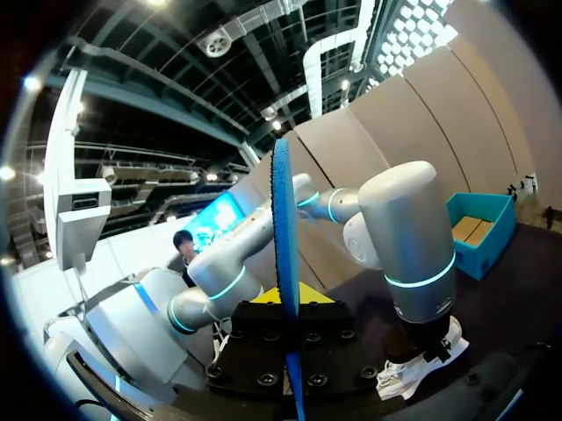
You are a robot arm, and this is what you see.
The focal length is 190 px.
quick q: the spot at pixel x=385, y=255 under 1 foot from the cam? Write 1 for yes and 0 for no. 1
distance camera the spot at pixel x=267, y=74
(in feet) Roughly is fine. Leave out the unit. 12
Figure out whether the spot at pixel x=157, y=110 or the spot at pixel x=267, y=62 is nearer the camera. spot at pixel x=157, y=110
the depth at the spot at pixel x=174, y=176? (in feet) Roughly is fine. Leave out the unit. 16
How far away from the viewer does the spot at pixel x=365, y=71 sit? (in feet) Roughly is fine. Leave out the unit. 14
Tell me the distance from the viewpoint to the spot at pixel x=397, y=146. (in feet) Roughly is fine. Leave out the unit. 5
